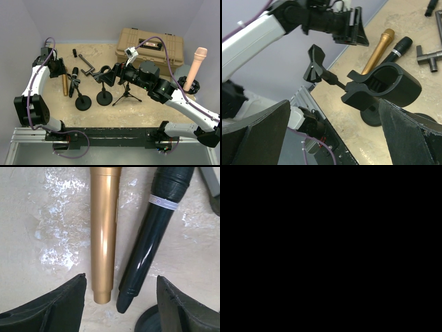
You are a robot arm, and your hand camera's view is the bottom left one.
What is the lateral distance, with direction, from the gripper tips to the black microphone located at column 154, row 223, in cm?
Right: 3.6 centimeters.
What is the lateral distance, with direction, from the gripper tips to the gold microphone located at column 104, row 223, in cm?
Left: 2.4 centimeters.
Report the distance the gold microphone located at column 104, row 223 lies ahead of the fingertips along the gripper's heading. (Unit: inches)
3.6 inches.
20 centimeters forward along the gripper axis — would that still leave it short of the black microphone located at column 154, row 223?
No.
